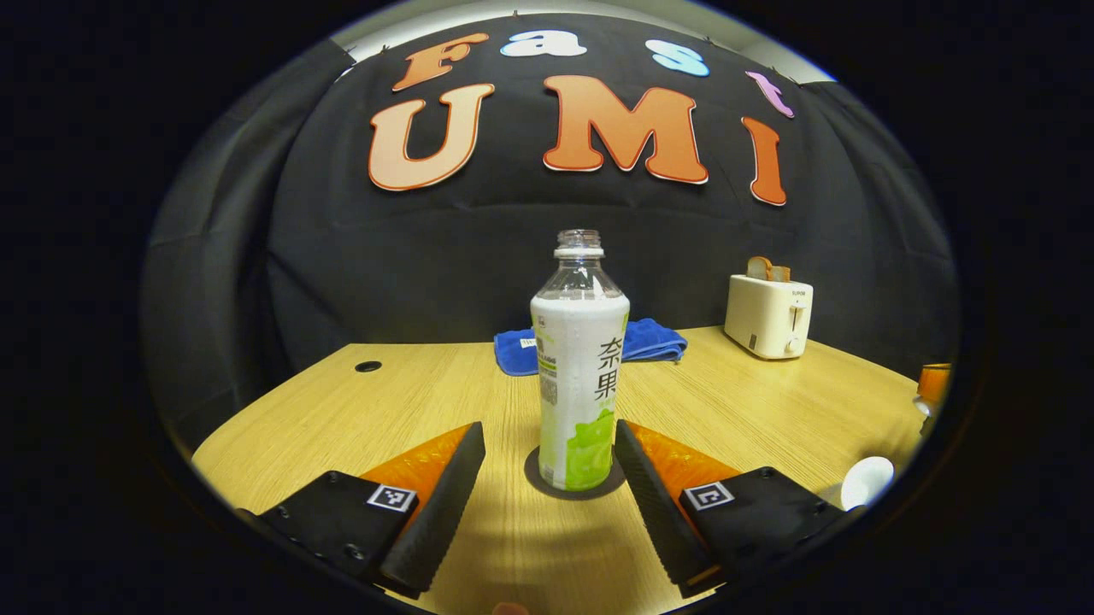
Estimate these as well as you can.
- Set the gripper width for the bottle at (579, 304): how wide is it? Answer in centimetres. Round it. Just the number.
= 5
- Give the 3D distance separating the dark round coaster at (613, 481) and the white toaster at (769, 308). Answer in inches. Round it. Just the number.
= 18
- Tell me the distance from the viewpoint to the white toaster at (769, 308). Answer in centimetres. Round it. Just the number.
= 40
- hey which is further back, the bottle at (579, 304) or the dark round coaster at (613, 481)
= dark round coaster
